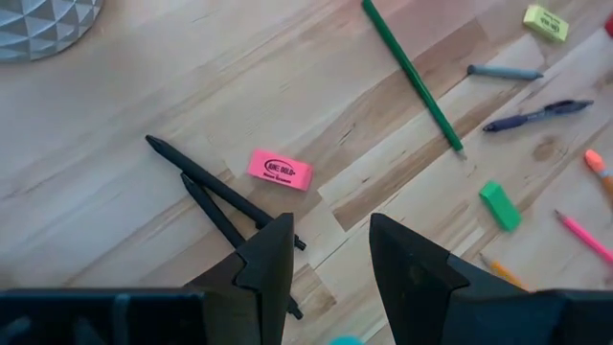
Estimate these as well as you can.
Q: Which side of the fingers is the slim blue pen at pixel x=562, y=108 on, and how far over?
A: right 25.2 cm
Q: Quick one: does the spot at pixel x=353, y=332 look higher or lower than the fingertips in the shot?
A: lower
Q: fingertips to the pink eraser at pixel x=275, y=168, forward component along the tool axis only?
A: about 13.8 cm
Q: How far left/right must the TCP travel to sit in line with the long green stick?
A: right 11.0 cm
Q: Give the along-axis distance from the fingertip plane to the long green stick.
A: about 19.2 cm
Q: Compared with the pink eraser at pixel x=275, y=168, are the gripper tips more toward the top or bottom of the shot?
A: bottom
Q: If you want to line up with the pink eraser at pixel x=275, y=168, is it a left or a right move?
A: left
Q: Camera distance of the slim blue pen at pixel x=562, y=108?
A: about 31.8 cm
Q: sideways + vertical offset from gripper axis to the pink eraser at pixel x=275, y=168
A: left 3.7 cm, then down 2.4 cm
